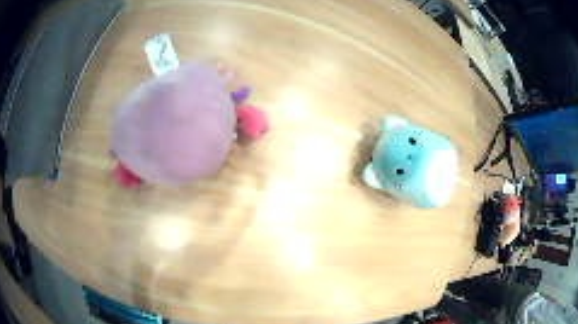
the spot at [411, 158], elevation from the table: 7 centimeters.
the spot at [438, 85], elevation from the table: 0 centimeters.
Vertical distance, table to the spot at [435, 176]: 9 centimeters.
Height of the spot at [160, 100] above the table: 9 centimeters.
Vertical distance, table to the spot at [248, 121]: 4 centimeters.
